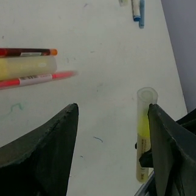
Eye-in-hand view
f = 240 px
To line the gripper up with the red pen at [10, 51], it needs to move 13 centimeters left.
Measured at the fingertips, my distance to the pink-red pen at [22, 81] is 17 centimeters.
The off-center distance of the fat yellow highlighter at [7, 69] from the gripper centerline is 12 centimeters left.
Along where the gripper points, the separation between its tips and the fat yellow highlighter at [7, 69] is 9 centimeters.
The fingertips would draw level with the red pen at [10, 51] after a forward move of 11 centimeters.
